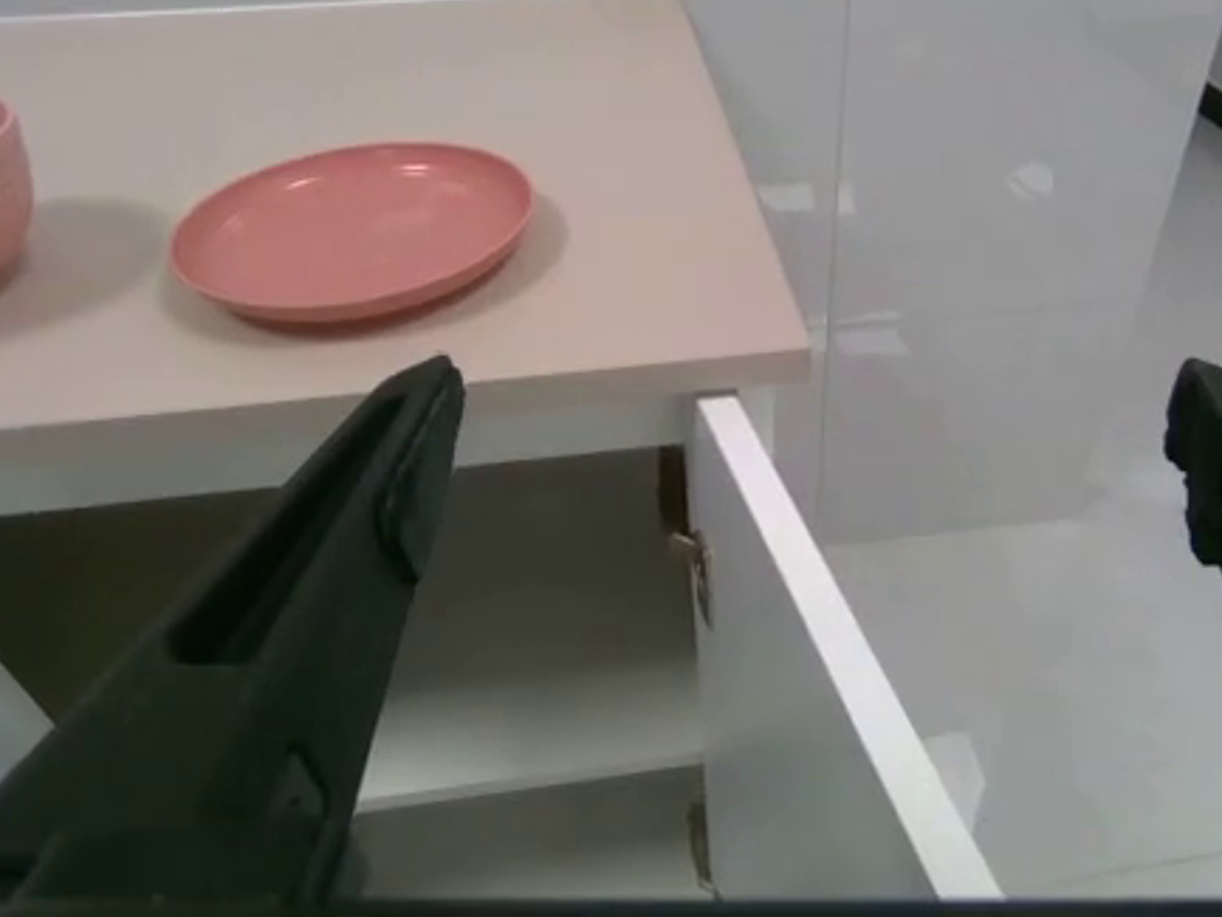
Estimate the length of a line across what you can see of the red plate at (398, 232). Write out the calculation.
Real span ≈ 15.9 cm
Edges: (176, 232), (520, 232)
Span in the image = 520 − 176 = 344 px
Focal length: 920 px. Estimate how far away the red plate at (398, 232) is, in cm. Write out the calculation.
Distance = focal length × real span / span in the image = 920 × 15.9 / 344 = 42.5 cm
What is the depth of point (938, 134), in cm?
96.4
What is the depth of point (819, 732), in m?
0.32
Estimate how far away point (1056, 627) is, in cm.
112.5
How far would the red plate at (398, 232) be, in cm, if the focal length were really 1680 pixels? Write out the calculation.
Distance = focal length × real span / span in the image = 1680 × 15.9 / 344 = 77.7 cm
